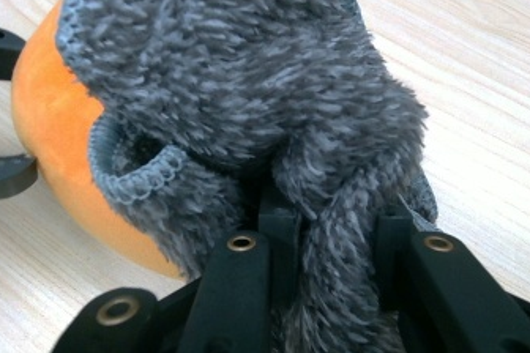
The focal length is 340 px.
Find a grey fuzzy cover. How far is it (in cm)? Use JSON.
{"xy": [227, 65], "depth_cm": 7.1}
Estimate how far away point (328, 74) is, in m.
0.07
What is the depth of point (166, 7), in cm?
6.8
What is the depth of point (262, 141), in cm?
7.5
